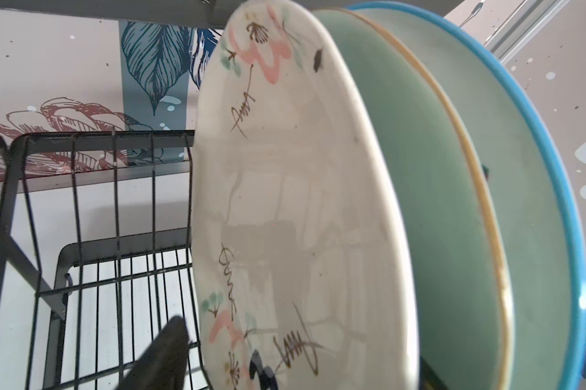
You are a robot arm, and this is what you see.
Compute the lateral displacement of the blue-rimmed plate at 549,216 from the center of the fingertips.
Roughly 71 millimetres to the right.
